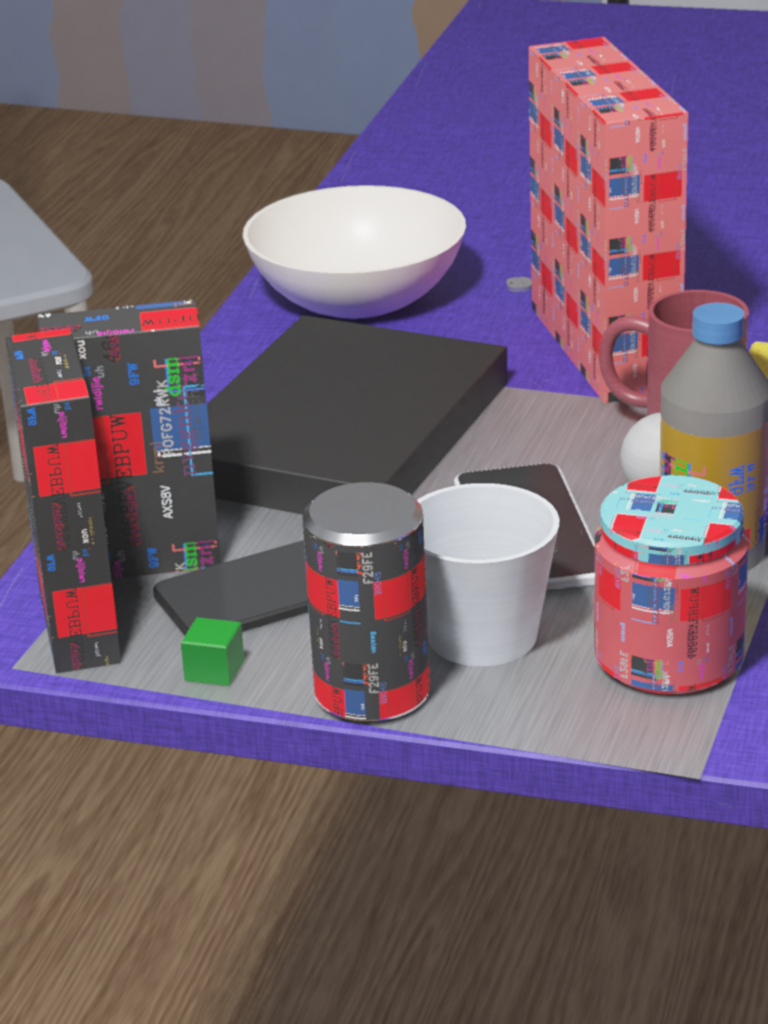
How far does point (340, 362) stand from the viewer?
5.399 ft

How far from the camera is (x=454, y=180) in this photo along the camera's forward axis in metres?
2.016

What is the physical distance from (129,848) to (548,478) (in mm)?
1240

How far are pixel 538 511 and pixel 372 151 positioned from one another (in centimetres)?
79.1

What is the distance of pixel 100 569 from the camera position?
1.343 metres

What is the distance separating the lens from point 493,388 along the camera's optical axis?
64.81 inches

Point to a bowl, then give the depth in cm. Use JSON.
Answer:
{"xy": [355, 244], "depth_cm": 185.6}

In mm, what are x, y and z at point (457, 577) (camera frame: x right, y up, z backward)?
(41, -37, -1317)

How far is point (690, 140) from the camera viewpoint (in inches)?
81.68

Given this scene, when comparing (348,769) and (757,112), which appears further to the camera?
(757,112)

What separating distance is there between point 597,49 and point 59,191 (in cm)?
283.7

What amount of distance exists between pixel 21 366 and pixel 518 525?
0.304 metres

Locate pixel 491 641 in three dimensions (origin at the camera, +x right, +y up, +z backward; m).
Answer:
(0.062, -0.074, -1.346)

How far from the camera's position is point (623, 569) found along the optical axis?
1291 millimetres

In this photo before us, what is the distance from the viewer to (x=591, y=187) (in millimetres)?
1588

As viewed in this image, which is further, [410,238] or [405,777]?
[410,238]

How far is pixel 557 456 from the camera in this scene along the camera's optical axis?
5.168 feet

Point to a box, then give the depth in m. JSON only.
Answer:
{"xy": [64, 499], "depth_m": 1.316}

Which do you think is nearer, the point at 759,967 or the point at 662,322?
the point at 662,322
